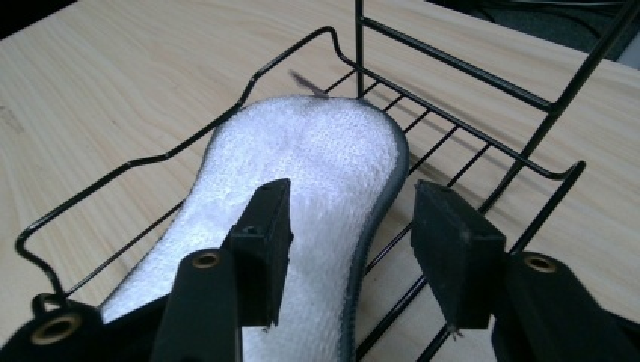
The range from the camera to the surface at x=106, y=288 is one hundred seventy-eight millimetres.
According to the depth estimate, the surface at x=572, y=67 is two hundred twenty-one millimetres from the camera.
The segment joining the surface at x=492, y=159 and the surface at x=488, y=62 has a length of eighty-six millimetres.
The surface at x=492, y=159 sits one hundred ninety-one millimetres from the camera.
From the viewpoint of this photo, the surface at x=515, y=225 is one hundred sixty-nine millimetres away.
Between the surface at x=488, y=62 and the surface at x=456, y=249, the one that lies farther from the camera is the surface at x=488, y=62.
